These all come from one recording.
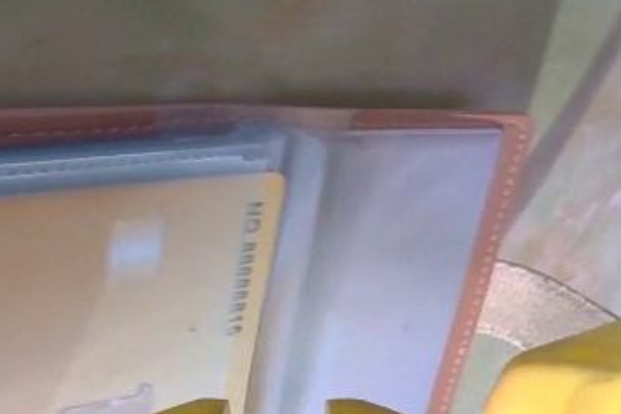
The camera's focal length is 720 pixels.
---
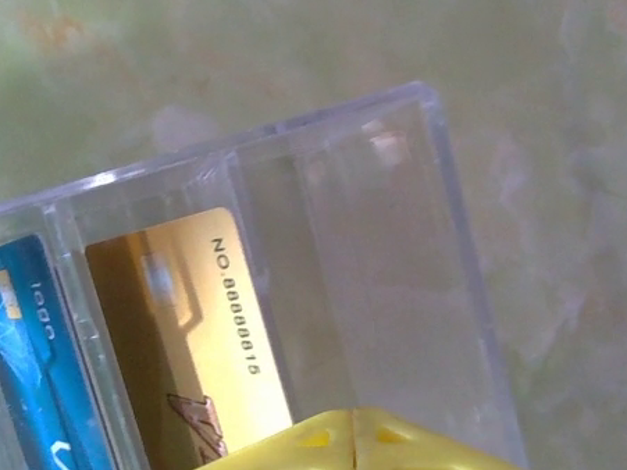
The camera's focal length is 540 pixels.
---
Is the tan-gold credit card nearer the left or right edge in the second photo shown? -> left
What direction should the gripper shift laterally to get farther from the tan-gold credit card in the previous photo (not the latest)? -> right
